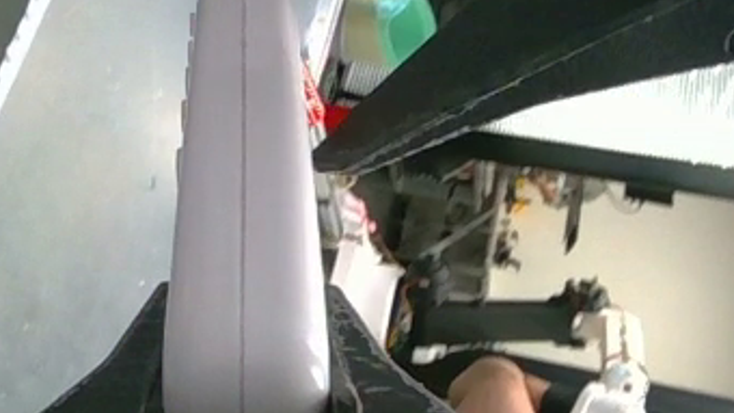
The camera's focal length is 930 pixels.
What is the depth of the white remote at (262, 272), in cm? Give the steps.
True span: about 1.6 cm
Opposite edges: (171, 272), (320, 272)
Span in the image = 320 - 171 = 149 px
Depth = focal length * true span / span in the image = 930 * 1.6 / 149 = 10.0 cm
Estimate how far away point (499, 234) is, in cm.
446.7
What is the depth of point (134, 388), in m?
0.10
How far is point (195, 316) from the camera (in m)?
0.09
